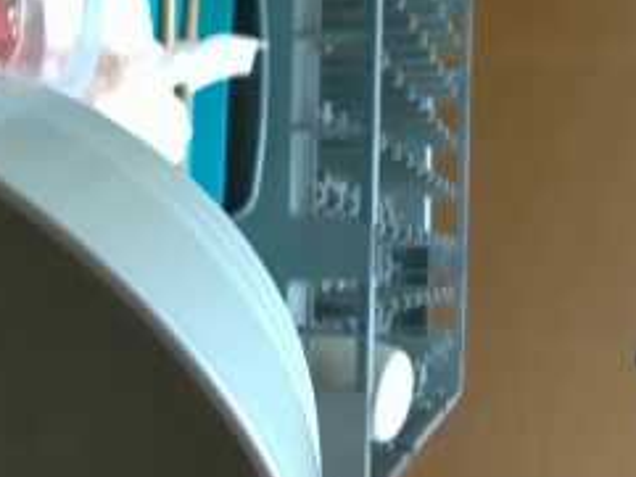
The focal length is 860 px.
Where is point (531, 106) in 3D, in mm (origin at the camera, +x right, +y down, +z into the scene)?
(276, -169, 1112)

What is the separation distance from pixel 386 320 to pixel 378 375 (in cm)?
39.4

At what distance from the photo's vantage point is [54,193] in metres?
0.078

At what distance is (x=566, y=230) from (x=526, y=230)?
5.0 cm

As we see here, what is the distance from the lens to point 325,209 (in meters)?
0.489

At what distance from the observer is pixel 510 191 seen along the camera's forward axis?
3.664ft

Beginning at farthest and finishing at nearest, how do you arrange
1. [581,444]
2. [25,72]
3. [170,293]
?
[581,444]
[25,72]
[170,293]

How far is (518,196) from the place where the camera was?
3.653 ft

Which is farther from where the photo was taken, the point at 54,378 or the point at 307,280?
the point at 307,280

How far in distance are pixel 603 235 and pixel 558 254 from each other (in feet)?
0.196

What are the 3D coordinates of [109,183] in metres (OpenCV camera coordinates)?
(-0.022, -0.006, 0.089)

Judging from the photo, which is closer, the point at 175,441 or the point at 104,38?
the point at 175,441

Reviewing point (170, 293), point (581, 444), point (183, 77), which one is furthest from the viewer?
point (581, 444)

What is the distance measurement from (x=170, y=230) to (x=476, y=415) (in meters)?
1.080

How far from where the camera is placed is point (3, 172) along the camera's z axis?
0.242ft

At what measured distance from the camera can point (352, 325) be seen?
480 millimetres

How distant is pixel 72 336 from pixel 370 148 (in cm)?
35.8

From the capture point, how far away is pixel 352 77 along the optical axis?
0.490 meters

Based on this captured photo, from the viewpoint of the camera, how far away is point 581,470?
108.5 centimetres

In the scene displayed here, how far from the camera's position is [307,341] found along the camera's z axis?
48.6 cm

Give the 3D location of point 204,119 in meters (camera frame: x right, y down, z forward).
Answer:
(-0.063, -0.065, 0.479)

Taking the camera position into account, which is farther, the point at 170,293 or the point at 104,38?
the point at 104,38

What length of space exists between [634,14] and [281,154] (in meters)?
0.759
